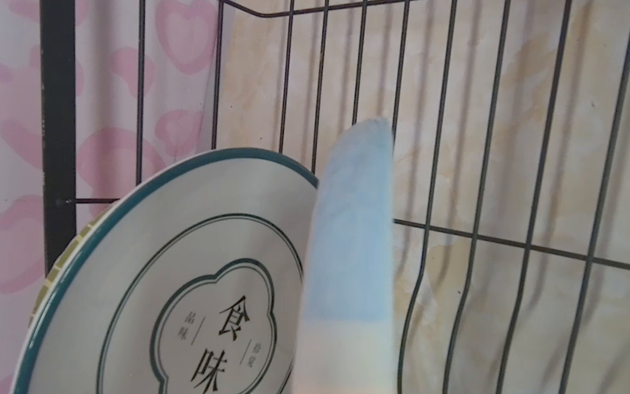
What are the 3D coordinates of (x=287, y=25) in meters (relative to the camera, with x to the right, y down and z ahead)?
(-0.019, -0.113, 0.303)

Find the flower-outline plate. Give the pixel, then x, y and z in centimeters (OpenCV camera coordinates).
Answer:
[155, 356], at (-7.3, 6.9, 18.8)

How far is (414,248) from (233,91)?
0.189m

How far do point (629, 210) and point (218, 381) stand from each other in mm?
221

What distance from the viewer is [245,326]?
0.764ft

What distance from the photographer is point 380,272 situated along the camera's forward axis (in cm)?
6.7

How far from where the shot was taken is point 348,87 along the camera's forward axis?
280mm

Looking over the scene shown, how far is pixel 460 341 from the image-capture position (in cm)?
24.1

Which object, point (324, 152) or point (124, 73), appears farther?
point (124, 73)

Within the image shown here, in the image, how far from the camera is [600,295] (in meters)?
0.201

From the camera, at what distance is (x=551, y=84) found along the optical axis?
0.205m

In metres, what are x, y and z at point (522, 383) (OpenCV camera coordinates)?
(0.115, 0.097, 0.221)

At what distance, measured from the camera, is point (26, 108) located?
283 mm

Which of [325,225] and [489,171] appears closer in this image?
[325,225]

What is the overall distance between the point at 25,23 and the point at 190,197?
184mm

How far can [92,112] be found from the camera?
315 millimetres

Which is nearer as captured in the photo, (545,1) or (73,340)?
(73,340)

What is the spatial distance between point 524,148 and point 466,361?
0.119 meters
